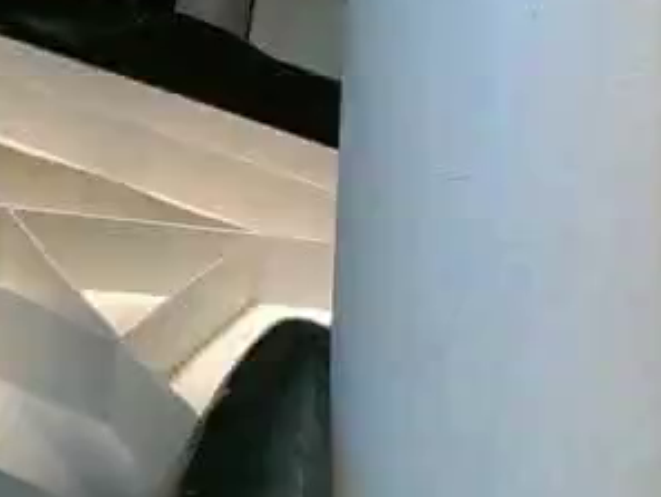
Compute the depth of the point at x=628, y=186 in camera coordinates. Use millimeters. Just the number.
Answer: 80
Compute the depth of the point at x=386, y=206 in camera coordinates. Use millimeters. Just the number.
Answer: 86
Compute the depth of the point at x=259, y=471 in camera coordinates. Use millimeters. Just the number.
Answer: 75
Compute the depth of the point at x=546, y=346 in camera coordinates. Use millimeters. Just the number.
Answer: 77
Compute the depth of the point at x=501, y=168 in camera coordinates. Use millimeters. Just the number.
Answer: 80
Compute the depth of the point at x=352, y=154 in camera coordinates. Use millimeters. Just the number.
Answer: 92
